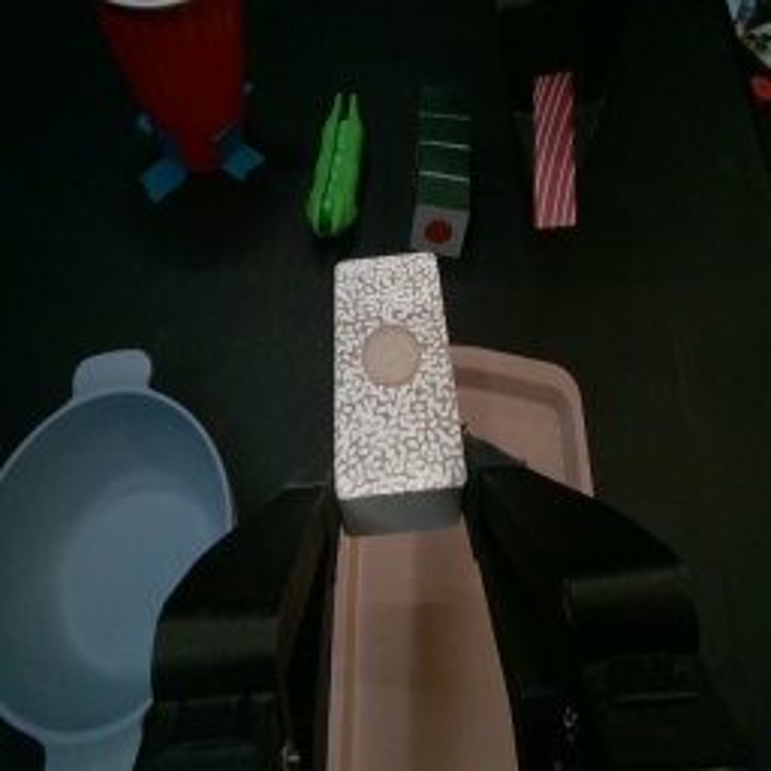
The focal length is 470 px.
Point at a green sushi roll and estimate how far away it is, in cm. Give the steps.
Location: (338, 158)
Edges: (329, 237), (343, 93)
Size in pixels = √((343 − 329)² + (237 − 93)²) = 145 px
True size ≈ 10.0 cm
Depth = focal length × true size / size in pixels = 470 × 10.0 / 145 = 32.4 cm
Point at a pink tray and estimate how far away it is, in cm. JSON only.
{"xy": [435, 639], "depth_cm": 26.5}
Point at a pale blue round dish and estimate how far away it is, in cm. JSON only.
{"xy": [106, 558], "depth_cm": 26.4}
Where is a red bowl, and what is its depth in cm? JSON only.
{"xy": [182, 61], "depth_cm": 28.1}
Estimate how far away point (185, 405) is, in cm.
30.1
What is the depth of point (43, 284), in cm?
32.3
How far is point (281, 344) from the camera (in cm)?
31.7
